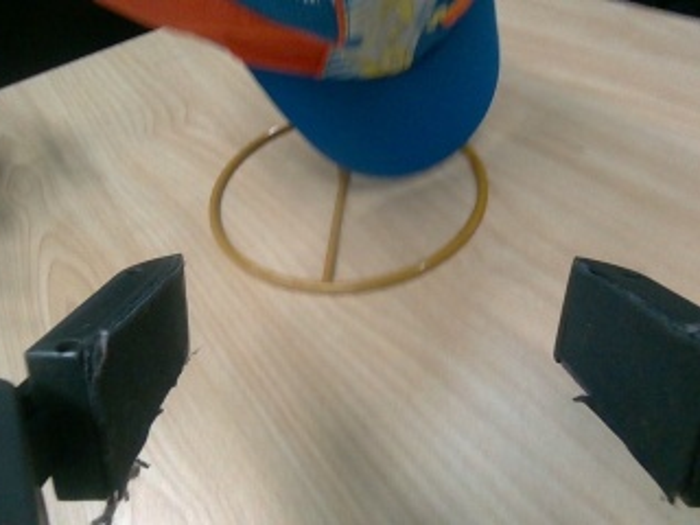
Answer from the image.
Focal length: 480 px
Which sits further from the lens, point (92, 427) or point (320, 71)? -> point (320, 71)
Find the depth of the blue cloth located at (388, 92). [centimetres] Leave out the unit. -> 23.5
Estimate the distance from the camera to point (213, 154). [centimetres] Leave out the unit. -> 31.8
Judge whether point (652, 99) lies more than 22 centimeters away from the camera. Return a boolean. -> True
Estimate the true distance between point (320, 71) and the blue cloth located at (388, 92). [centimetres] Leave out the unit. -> 3.9
